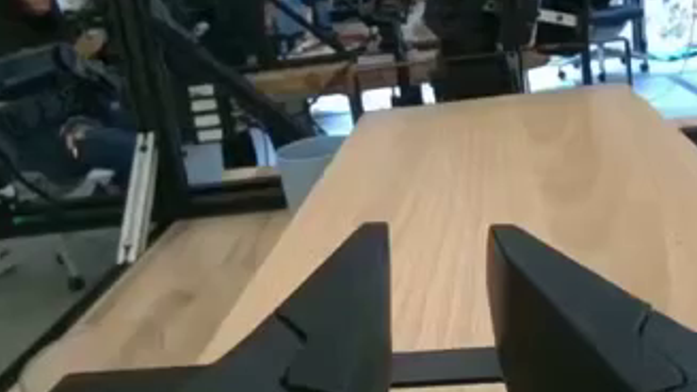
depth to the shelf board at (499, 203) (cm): 31
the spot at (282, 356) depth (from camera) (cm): 7
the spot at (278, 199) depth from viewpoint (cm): 81
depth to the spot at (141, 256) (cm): 73
